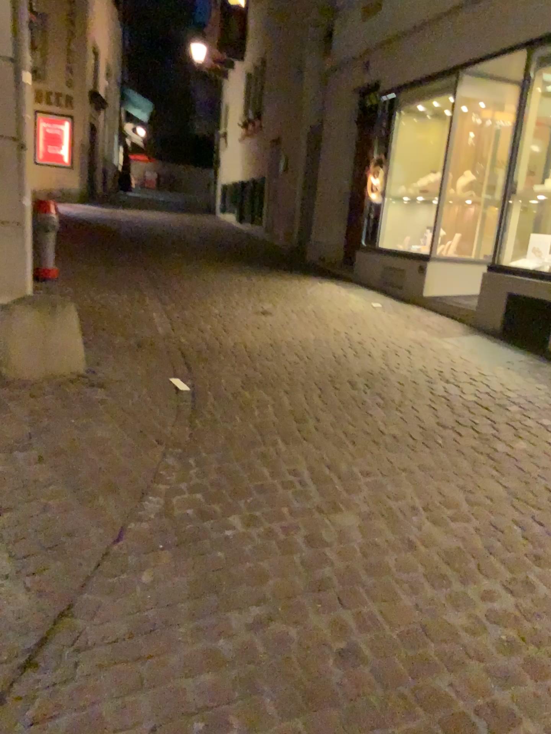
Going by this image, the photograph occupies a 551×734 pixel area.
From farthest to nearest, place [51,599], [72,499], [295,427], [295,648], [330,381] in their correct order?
[330,381], [295,427], [72,499], [51,599], [295,648]

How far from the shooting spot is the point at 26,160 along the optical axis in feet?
11.6

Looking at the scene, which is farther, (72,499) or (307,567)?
(72,499)

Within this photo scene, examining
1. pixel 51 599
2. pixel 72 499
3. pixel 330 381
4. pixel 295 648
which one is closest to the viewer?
pixel 295 648

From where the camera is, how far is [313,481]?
8.78 ft

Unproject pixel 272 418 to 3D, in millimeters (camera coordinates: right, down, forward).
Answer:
(-10, 324, 3314)

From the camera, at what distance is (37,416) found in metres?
3.11

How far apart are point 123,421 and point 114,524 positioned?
893 mm

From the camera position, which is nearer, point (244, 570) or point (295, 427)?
point (244, 570)

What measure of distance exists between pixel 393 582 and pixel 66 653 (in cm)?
103

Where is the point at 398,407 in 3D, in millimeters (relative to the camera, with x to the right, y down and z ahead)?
(718, 278, 3520)

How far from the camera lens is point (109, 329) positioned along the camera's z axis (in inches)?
182

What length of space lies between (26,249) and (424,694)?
125 inches

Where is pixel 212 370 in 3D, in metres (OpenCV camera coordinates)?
(-0.41, 0.07, 4.02)

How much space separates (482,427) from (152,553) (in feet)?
6.30

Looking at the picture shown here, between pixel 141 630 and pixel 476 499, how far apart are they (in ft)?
4.75

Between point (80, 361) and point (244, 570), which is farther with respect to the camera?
point (80, 361)

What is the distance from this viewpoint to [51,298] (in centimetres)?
373

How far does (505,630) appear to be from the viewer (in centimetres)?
181

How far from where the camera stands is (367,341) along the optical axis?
4.89 meters

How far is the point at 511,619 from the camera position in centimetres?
185

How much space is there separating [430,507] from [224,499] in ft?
2.77

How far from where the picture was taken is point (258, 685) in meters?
1.62
